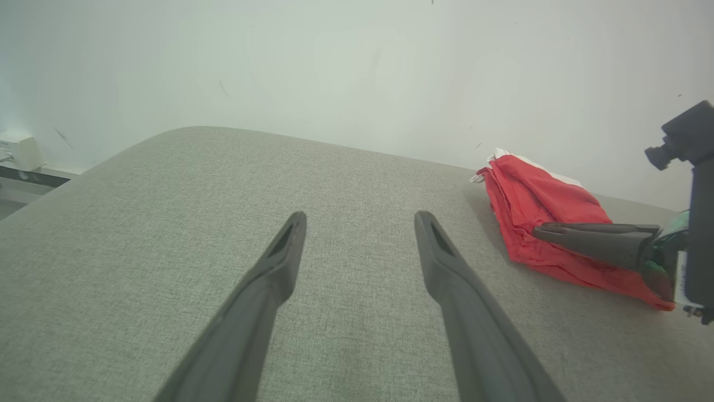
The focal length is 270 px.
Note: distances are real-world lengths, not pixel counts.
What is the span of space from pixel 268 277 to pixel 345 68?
565mm

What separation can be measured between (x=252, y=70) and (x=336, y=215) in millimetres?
455

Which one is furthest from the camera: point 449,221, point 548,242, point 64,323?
point 449,221

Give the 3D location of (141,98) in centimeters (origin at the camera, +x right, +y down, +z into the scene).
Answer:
(-49.5, -26.2, 60.1)

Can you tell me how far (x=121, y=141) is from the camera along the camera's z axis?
2.169 ft

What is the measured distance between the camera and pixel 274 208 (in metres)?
0.273

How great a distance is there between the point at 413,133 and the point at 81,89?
2.566ft

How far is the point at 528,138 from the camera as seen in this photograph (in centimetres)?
59.8

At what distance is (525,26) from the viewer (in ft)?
1.593

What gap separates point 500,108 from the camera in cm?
56.8

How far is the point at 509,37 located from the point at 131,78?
0.796 metres

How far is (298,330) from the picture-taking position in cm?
18.1

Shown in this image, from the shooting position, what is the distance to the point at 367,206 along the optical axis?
29.6cm

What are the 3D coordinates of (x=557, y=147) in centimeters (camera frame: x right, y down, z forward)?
(45.6, -14.9, 60.3)

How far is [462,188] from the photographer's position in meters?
0.372

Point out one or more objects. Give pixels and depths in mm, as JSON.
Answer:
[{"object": "garment", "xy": [535, 207], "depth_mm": 273}]

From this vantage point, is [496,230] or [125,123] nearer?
[496,230]

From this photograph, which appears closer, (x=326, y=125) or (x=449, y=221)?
(x=449, y=221)
